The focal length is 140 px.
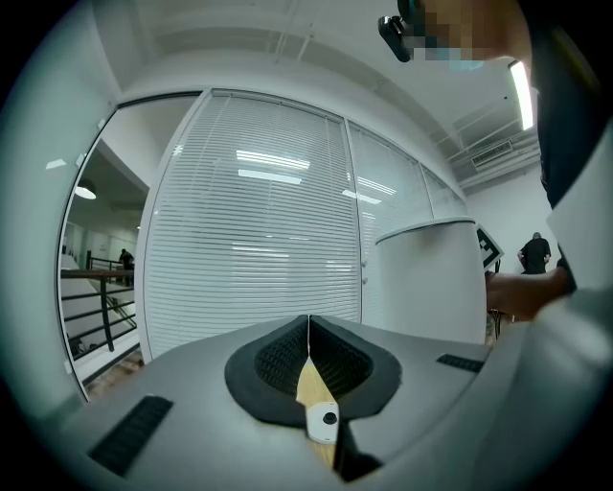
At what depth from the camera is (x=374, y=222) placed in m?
0.934

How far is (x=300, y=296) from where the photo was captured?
69.0 centimetres

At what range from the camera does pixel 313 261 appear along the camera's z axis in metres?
0.745

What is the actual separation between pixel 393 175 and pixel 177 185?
1588 mm

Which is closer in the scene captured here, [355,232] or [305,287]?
[305,287]

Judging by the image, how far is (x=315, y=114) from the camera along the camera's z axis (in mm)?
953

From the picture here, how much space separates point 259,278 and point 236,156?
66.9cm

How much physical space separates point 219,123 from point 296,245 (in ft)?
3.015

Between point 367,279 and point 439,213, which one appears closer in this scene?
point 367,279

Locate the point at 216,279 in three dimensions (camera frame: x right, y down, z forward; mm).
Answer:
(-401, 155, 568)

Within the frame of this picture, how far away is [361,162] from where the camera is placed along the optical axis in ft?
3.293

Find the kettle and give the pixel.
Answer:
[432,279]

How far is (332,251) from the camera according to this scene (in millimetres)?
793

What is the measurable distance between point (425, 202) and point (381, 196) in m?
0.784

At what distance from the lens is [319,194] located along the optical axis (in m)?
0.825

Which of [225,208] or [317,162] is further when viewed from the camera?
[317,162]

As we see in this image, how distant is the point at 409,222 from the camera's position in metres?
1.103

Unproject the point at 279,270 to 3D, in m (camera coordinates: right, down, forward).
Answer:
(-0.137, 0.127, 0.676)
